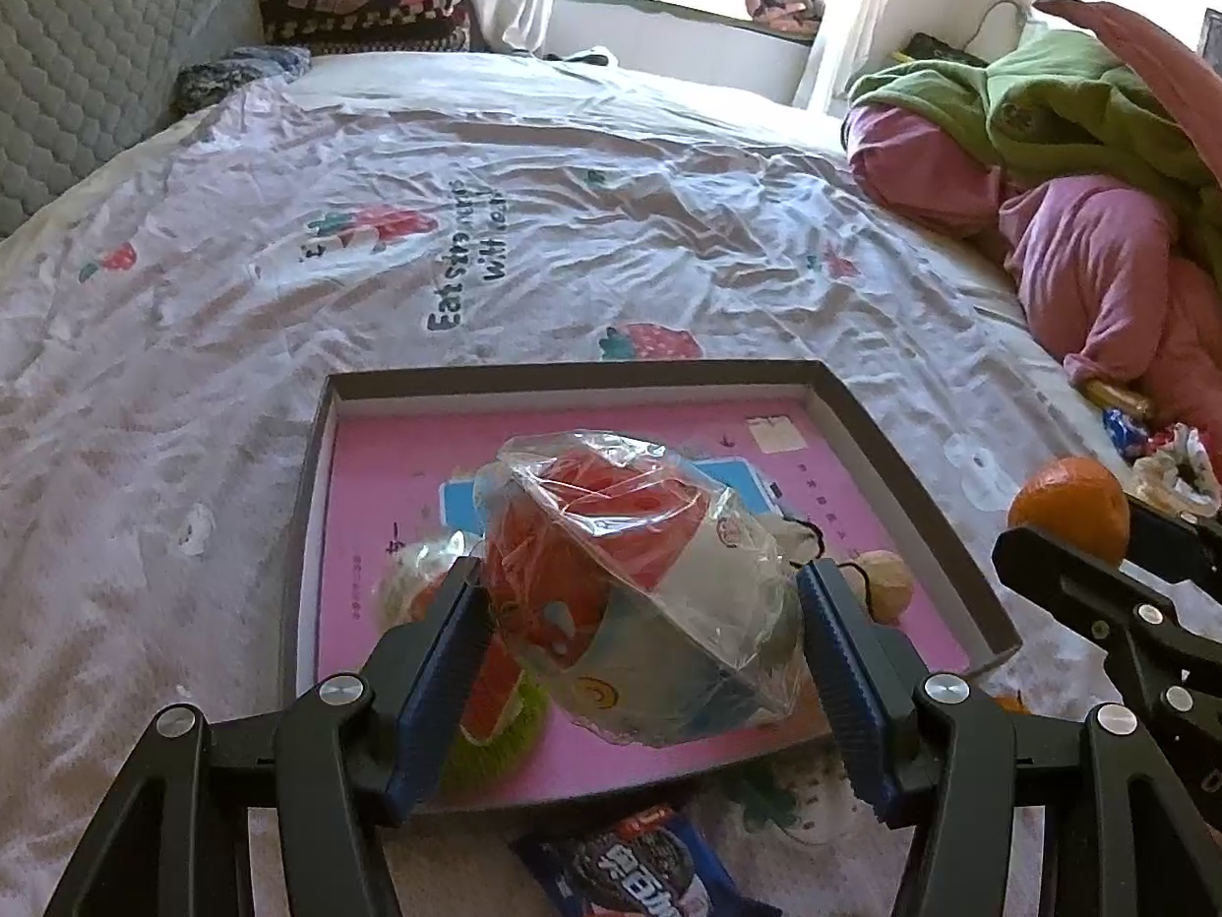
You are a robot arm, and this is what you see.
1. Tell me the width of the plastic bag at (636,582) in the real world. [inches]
2.1 inches.
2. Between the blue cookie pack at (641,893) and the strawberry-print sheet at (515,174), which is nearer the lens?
The blue cookie pack.
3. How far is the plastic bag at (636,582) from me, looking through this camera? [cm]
9.1 centimeters.
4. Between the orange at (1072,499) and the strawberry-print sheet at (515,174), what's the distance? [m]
0.616 meters.
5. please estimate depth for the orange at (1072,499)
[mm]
135 millimeters.
